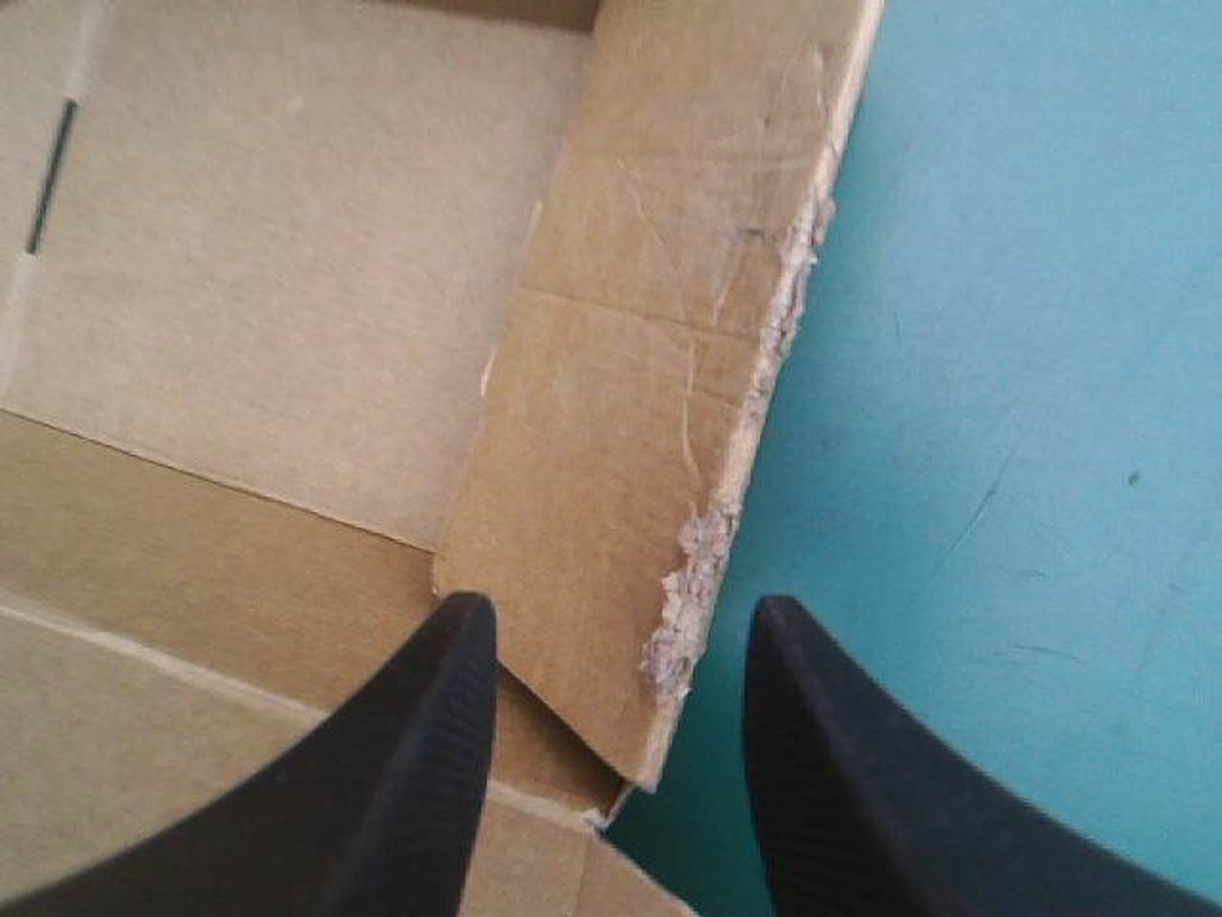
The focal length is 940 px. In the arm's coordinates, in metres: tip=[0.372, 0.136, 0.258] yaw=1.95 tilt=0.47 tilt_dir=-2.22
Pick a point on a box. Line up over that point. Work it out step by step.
Box: pixel (405, 300)
Going straight down, the gripper lands at: (754, 539)
Gap right in the image ≈ -0.120 m
Gap up in the image ≈ 0.076 m
Image right, in the arm's axes = (cos(yaw), sin(yaw)) = (cos(1.95), sin(1.95)) = (-0.370, 0.929)
Image up, in the arm's axes = (-sin(yaw), cos(yaw)) = (-0.929, -0.370)
Move = gap right × image right + gap up × image up = -0.120 × (-0.370, 0.929) + 0.076 × (-0.929, -0.370) = (-0.026, -0.140) m
Goal = tip + move = (0.372, 0.136) + (-0.026, -0.140) = (0.346, -0.004) m
Length of the move = √((-0.026)² + (-0.140)²) = 0.142 m
Lined up to begin with (within 0.02 m)? 0.142 ≥ 0.02, so no
